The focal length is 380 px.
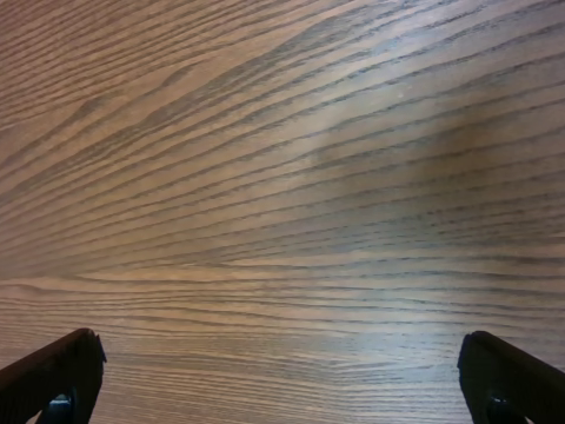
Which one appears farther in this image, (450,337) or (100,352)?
(450,337)

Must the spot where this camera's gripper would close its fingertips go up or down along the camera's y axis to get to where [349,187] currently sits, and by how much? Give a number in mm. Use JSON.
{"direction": "up", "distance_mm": 47}

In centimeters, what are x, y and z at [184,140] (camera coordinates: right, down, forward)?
(-5.9, -4.3, 22.8)

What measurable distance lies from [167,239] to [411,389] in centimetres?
17.9

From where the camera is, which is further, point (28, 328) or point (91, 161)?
point (28, 328)

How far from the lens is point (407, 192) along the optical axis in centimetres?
19.2

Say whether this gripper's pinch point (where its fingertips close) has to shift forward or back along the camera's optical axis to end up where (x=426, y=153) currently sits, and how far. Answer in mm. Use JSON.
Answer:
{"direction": "forward", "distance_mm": 88}

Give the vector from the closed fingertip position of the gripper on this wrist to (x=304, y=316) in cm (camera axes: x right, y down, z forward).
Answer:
(1.4, 3.0, 14.3)

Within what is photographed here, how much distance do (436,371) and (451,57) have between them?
0.168m

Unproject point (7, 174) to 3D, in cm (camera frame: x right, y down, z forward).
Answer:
(-21.4, -2.9, 29.3)

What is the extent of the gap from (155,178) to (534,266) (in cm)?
21.7

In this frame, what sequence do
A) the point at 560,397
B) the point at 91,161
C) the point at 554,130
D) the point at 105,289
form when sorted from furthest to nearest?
the point at 105,289, the point at 91,161, the point at 554,130, the point at 560,397

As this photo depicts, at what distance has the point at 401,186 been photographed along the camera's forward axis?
0.630 ft

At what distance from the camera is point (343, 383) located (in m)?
0.243

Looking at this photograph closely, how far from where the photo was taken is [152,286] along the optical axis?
10.87 inches

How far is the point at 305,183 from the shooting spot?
210mm

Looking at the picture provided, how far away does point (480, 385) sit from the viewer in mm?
86

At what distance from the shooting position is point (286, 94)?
19.8 cm

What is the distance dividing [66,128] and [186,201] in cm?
10.2

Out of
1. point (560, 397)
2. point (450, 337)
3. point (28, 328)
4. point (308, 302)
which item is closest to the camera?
point (560, 397)

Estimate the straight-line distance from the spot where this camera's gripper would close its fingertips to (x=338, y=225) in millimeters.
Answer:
123

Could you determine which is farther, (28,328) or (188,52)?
(28,328)

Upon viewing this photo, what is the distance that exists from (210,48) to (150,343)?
0.221 metres

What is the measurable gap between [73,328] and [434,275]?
296mm

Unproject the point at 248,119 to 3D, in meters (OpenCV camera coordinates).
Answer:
(-0.018, -0.051, 0.209)

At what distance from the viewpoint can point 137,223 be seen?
26.2 centimetres

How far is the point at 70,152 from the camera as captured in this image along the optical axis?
263mm
